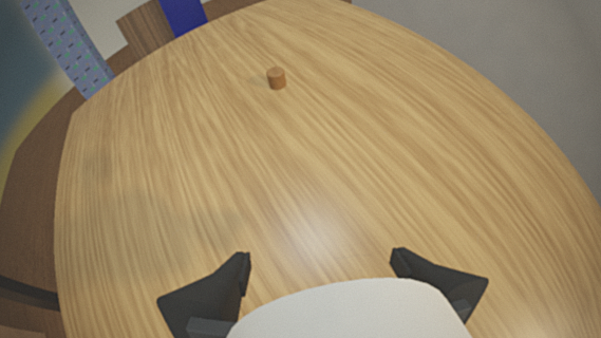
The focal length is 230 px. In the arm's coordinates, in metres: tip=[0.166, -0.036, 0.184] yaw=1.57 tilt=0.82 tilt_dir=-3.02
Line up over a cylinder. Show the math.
Cylinder: pixel (276, 77)
Where the gripper would land if it went straight down: (324, 275)
Offset right in the image ≈ -0.043 m
Offset up in the image ≈ 0.230 m
Image right, in the arm's axes = (cos(yaw), sin(yaw)) = (cos(1.57), sin(1.57)) = (0.001, 1.000)
Image up, in the arm's axes = (-sin(yaw), cos(yaw)) = (-1.000, 0.001)
Move = offset right × image right + offset up × image up = -0.043 × (0.001, 1.000) + 0.230 × (-1.000, 0.001) = (-0.230, -0.043) m
Goal = tip + move = (0.166, -0.036) + (-0.230, -0.043) = (-0.064, -0.079) m
Length of the move = √((-0.230)² + (-0.043)²) = 0.234 m
Already lined up (within 0.02 m)? 0.234 ≥ 0.02, so no
